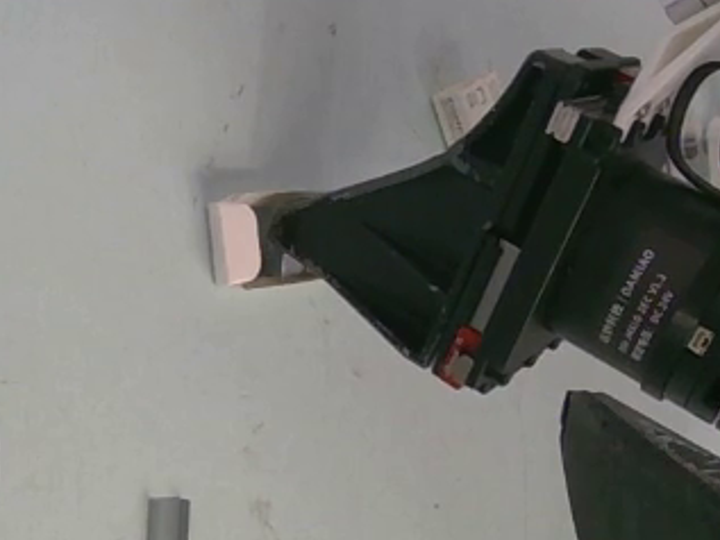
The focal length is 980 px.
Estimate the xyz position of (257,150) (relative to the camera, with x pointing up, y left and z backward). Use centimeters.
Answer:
(4.4, 3.8, -35.8)

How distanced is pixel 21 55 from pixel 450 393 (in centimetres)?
23.7

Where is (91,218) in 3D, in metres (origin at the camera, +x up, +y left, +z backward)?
(0.016, 0.086, -0.306)

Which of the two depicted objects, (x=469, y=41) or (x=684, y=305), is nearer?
(x=684, y=305)

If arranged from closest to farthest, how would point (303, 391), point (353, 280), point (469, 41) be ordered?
point (353, 280)
point (303, 391)
point (469, 41)

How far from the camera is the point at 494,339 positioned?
0.282 m

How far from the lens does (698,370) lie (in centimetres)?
26.3

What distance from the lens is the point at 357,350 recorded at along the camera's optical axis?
39.3 centimetres

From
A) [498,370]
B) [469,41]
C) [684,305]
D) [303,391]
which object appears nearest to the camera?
[684,305]

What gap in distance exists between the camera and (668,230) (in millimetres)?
264

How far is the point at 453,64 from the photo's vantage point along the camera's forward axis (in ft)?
1.463

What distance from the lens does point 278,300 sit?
0.363 metres

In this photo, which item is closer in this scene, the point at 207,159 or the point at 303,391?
the point at 207,159

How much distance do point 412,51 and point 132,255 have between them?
0.172 m

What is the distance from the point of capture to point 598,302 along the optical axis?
0.272 metres

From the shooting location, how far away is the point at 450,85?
44.5cm

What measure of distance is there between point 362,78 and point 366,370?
11.9 cm

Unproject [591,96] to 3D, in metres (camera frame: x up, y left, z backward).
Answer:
(0.047, -0.062, -0.271)

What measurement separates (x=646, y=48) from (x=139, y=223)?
369 mm

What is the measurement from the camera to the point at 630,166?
271 mm

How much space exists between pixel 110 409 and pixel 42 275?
4.9 centimetres

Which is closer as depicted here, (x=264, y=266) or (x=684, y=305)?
(x=684, y=305)

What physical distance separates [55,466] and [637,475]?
8.53 inches
